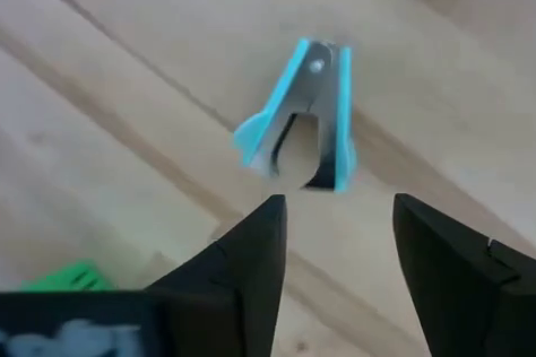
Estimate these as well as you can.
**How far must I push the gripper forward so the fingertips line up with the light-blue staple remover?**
about 4.2 cm

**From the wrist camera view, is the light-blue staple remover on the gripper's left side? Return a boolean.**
true

